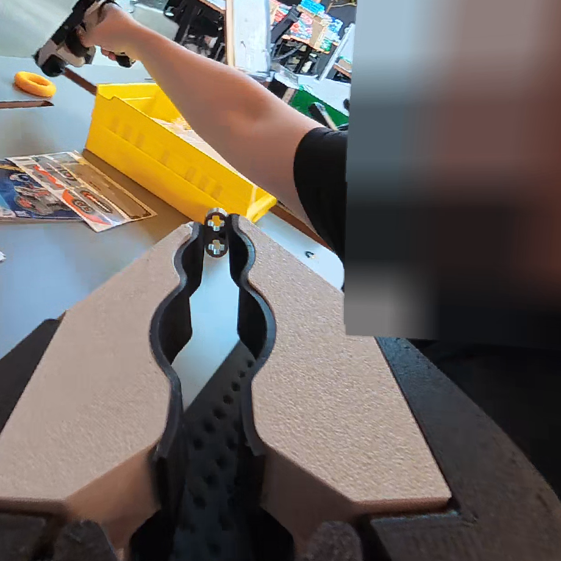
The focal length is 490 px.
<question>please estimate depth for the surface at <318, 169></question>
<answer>Somewhere near 488 millimetres.</answer>
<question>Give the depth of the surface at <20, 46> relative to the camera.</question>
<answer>Roughly 3077 millimetres.</answer>
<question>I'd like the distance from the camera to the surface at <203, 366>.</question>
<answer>Its depth is about 489 millimetres.</answer>
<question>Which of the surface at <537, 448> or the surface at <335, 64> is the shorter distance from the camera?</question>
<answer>That would be the surface at <537, 448>.</answer>
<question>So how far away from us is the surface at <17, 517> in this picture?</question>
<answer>Maybe 60 millimetres.</answer>
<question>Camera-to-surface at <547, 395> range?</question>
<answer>The surface at <547, 395> sits about 333 millimetres away.</answer>
